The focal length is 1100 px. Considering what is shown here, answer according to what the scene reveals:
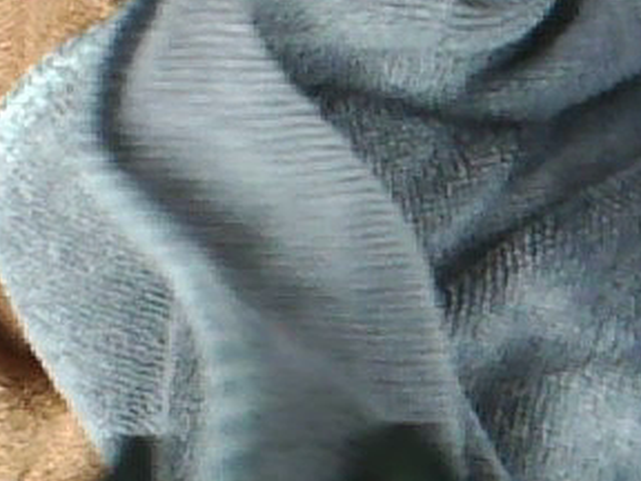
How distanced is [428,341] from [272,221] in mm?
21

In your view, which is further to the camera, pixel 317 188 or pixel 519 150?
pixel 519 150

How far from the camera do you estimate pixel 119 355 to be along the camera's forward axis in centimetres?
16.9

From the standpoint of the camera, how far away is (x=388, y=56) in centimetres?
15.7

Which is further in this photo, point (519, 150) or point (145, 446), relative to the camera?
point (519, 150)

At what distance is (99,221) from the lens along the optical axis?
15.9 centimetres

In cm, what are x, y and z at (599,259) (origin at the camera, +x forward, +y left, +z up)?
(16.3, -4.1, -0.3)

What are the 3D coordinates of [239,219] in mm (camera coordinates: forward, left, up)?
(119, 9, 2)

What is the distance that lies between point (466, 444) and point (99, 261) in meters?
0.06

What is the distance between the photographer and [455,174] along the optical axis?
0.17 meters

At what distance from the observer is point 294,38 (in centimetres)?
14.4

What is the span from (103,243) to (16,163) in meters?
0.02

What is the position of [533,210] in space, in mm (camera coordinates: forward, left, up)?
(169, -32, 5)

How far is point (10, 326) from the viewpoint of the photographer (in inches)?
7.39

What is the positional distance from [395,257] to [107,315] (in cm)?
6.1

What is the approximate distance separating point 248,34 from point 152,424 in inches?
2.87

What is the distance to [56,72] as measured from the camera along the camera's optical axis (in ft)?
0.50

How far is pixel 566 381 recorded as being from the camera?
165 millimetres

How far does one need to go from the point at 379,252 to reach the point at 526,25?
57mm

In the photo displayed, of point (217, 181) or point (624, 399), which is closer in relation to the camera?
point (217, 181)

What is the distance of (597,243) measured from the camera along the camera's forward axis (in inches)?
6.41
